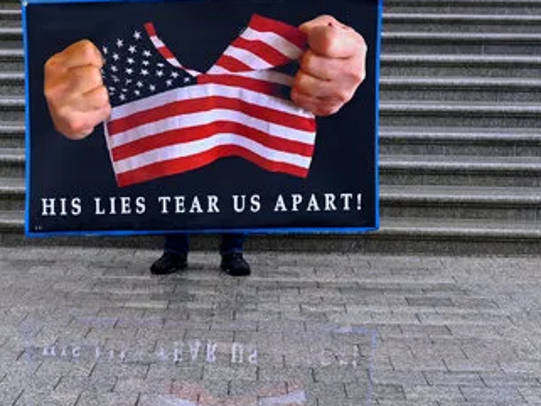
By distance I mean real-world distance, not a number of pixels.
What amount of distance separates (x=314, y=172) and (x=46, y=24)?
1.68 m

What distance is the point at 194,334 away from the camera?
5.41m

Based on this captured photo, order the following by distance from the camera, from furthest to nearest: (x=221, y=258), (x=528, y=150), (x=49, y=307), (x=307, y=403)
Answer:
(x=528, y=150), (x=221, y=258), (x=49, y=307), (x=307, y=403)

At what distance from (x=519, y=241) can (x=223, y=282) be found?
6.86ft

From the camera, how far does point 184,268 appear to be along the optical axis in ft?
22.4

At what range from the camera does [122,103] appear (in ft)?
20.6

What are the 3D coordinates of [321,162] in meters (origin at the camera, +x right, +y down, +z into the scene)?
(0.28, -0.22, 6.38)

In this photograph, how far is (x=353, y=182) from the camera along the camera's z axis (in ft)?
21.0

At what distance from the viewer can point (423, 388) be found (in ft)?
15.3

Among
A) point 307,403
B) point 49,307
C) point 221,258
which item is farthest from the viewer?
point 221,258

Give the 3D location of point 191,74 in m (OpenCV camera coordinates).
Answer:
(-0.44, -0.70, 6.33)

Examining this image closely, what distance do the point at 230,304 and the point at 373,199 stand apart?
1.03 m

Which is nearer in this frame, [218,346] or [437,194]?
[218,346]

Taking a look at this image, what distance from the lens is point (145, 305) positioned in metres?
5.93

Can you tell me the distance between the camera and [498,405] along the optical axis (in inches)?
176

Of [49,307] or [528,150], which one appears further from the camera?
[528,150]

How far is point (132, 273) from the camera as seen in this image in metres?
6.67

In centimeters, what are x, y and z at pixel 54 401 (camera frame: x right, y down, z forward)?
(-82, 76, 435)

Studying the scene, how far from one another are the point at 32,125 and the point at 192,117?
0.89 m

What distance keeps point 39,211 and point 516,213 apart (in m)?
3.24

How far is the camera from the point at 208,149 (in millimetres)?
6349

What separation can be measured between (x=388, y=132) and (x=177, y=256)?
2302mm

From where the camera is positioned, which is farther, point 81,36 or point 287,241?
point 287,241
